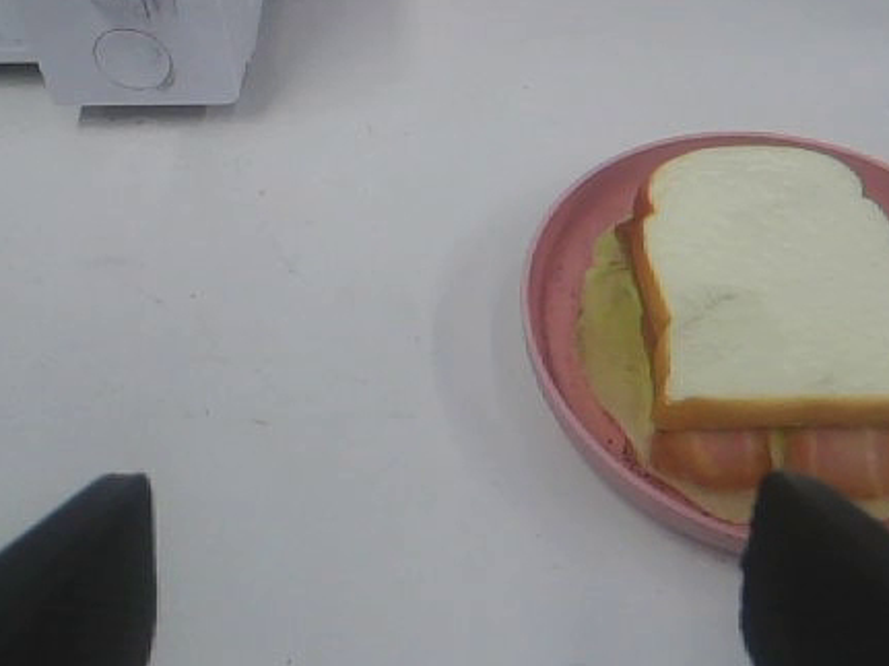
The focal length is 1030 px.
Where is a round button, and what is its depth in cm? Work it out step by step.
Pixel: (135, 60)
Edge pixels: (95, 59), (170, 59)
Span in pixels = 170 - 95 = 75 px
Actual span ≈ 3.5 cm
Distance from the camera = focal length × actual span / span in pixels = 1030 × 3.5 / 75 = 48.1 cm
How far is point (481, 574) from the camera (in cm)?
37.8
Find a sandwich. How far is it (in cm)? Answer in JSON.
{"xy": [758, 335], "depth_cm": 38.1}
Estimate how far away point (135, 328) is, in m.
0.451
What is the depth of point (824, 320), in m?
0.385
